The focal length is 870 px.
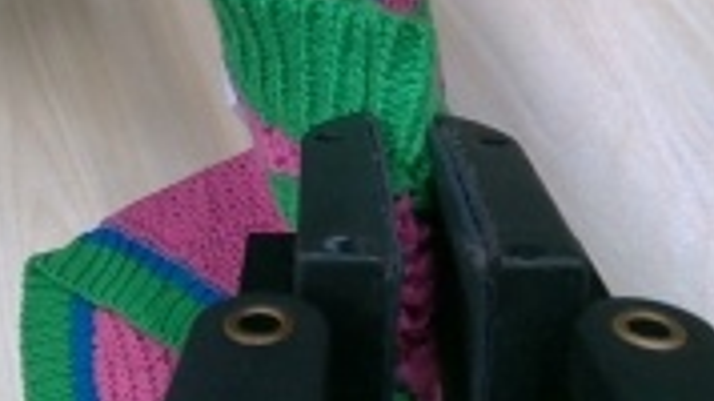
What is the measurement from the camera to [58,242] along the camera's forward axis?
0.289 meters

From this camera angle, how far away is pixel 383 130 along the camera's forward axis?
0.108 m

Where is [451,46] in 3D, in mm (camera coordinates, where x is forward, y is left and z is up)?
(297, -32, 53)

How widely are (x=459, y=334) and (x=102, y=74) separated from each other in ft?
0.851

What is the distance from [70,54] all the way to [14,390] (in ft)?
0.412

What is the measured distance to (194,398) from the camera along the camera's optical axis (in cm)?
6.3

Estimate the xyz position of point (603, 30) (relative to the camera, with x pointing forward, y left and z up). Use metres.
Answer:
(0.290, -0.082, 0.057)

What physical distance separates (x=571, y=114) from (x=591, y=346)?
0.716ft

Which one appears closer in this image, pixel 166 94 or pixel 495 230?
pixel 495 230

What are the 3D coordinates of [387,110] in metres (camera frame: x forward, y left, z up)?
(0.118, -0.004, 0.012)

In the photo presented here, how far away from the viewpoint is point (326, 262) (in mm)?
77

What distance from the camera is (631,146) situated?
0.272m

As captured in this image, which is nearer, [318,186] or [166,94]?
[318,186]

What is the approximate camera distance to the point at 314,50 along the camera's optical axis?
0.124 meters

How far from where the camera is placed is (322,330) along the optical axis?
72 millimetres

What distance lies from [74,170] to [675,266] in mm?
197

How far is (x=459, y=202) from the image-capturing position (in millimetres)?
89

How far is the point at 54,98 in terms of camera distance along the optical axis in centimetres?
31.5

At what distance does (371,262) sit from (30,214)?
9.73 inches

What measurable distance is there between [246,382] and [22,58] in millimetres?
295
